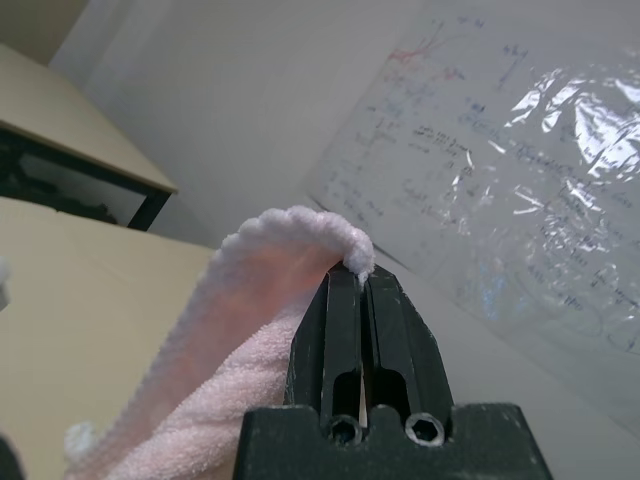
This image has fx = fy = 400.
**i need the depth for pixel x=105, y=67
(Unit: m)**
2.67 metres

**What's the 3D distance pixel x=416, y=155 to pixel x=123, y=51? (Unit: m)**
2.20 metres

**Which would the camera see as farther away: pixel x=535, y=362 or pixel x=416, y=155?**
Pixel x=416, y=155

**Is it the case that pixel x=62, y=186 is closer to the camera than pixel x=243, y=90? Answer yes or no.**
No

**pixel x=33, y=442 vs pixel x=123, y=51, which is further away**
Pixel x=123, y=51

